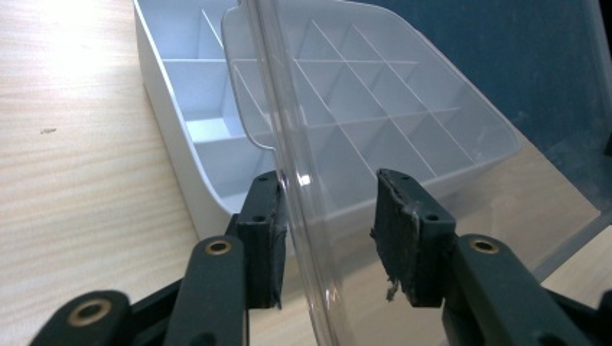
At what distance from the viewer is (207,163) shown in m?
0.210

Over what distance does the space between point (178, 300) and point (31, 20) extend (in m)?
0.345

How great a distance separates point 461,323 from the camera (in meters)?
0.064

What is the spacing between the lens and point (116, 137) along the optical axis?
0.236 m

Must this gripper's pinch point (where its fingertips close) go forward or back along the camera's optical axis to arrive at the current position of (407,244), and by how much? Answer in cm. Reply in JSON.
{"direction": "back", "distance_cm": 3.6}

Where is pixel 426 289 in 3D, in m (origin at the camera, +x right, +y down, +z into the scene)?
(0.029, 0.028, 0.075)

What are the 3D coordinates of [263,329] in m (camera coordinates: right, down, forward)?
(-0.027, 0.098, 0.197)

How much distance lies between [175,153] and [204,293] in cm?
17.6

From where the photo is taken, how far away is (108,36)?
0.969 feet

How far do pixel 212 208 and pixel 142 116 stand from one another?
0.148 m

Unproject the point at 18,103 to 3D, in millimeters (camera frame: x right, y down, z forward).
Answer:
(-206, -50, 223)

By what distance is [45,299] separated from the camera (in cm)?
16.5

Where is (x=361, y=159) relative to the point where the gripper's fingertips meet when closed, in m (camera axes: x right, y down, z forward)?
(0.020, -0.015, 0.053)

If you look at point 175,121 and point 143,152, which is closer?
point 175,121

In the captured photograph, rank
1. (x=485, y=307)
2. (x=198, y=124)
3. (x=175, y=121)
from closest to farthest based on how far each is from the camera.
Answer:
(x=485, y=307)
(x=175, y=121)
(x=198, y=124)

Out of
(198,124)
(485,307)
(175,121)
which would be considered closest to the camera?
(485,307)

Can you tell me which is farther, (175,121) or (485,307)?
(175,121)

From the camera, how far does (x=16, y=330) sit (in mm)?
154

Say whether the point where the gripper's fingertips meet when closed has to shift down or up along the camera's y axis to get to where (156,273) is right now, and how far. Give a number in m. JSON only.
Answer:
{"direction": "down", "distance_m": 0.054}

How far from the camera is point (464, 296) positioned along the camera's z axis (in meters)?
0.064

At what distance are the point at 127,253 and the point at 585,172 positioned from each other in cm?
34.1

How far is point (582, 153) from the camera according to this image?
25.1 centimetres

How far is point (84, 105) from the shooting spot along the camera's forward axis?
24.2cm

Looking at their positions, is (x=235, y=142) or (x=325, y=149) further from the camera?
(x=235, y=142)

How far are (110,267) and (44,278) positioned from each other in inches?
1.21

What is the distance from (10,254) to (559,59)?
1.266 ft

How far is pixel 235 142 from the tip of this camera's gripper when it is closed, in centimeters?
11.1
